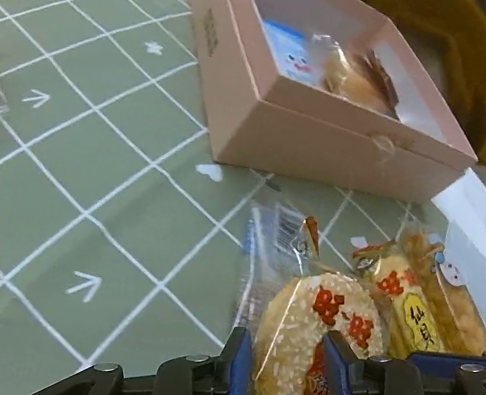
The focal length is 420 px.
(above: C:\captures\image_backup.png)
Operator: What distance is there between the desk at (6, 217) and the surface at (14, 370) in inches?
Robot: 2.6 inches
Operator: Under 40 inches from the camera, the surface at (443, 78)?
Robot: yes
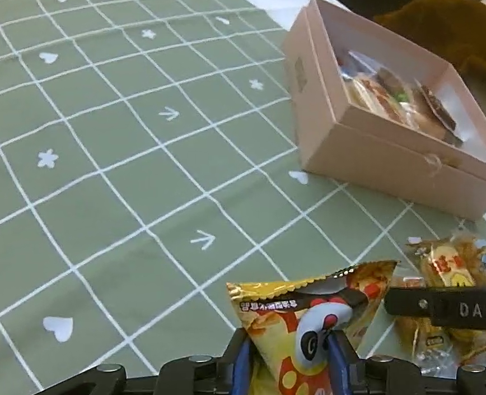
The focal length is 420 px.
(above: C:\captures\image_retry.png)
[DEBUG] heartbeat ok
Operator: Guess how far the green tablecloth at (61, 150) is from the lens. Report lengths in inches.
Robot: 9.9 inches
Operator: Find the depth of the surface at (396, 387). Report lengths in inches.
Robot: 3.2 inches
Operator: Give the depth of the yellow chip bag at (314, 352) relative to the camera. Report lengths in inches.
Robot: 4.9 inches
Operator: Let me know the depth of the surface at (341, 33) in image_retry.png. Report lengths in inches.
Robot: 16.9 inches
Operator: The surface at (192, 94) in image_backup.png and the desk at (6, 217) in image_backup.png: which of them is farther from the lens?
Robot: the surface at (192, 94) in image_backup.png
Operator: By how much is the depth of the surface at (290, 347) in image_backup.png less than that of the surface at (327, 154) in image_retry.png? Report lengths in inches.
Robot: 6.4 inches
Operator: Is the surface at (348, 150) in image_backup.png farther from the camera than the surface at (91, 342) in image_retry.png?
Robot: yes
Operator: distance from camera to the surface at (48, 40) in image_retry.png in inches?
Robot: 12.3 inches
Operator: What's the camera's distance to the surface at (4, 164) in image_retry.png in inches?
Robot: 9.0 inches
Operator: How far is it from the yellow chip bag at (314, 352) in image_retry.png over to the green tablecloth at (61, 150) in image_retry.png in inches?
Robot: 8.0 inches
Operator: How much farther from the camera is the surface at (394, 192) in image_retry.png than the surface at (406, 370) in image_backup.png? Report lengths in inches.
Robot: 9.9 inches
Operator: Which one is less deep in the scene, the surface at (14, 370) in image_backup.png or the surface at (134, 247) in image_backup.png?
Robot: the surface at (14, 370) in image_backup.png
